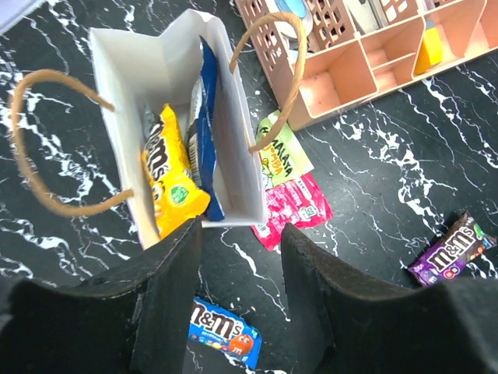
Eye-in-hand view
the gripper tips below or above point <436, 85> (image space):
below
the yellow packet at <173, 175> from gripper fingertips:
0.10 metres
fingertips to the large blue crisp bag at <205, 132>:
0.10 metres
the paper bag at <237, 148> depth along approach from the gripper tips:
0.09 metres
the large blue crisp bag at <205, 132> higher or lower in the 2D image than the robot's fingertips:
higher
